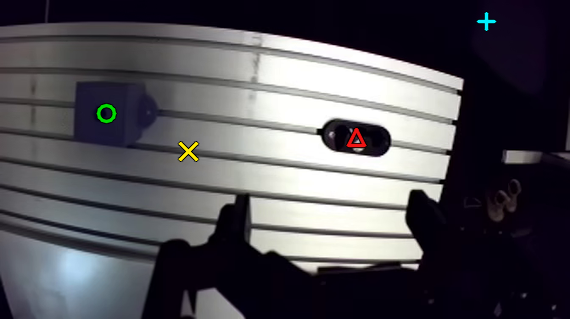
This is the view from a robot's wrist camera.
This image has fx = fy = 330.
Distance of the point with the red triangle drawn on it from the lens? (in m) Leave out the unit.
0.43
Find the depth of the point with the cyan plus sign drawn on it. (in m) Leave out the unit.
0.86
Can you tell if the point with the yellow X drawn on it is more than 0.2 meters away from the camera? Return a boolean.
True
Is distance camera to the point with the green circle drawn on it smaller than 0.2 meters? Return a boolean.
False
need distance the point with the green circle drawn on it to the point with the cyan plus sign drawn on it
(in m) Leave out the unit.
1.14
